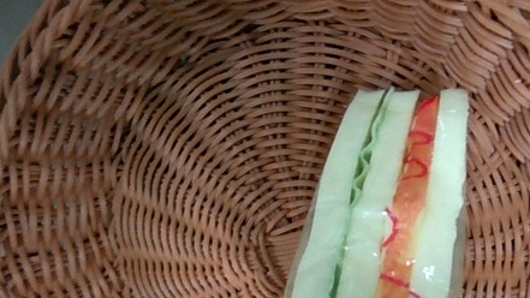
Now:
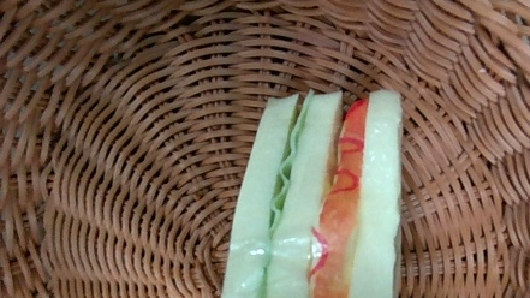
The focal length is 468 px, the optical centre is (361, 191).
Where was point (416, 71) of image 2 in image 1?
[455, 78]
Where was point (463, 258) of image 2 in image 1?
[492, 247]
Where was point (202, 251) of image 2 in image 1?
[257, 236]
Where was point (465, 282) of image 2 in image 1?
[494, 269]
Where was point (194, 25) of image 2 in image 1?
[254, 33]
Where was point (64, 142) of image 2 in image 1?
[133, 135]
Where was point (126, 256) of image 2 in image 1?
[187, 239]
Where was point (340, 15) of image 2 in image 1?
[389, 26]
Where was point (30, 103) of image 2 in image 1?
[108, 101]
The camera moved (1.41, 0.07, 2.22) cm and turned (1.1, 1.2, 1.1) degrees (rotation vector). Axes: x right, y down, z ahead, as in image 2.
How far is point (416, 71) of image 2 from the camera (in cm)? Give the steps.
In image 1: (455, 78)
Lens distortion: small
Without the rotation = (455, 78) rotated by (-1.1, -1.2, -1.1) degrees = (442, 86)
Parallax in x = 442 - 416 = 26 px
Pixels from centre = 442 - 361 = 81 px
Depth = (focal length * move right - pixels from centre * move ahead) / parallax = (468 * 1.41 - 81 * 2.22) / 26 = (659.88 - 179.82) / 26 = 480.06 / 26 = 18.5 cm
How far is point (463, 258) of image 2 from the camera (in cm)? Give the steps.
In image 1: (492, 247)
Lens distortion: small
Without the rotation = (492, 247) rotated by (-1.1, -1.2, -1.1) degrees = (483, 253)
Parallax in x = 483 - 463 = 20 px
Pixels from centre = 483 - 361 = 122 px
Depth = (focal length * move right - pixels from centre * move ahead) / parallax = (468 * 1.41 - 122 * 2.22) / 20 = (659.88 - 270.84) / 20 = 389.04 / 20 = 19.5 cm
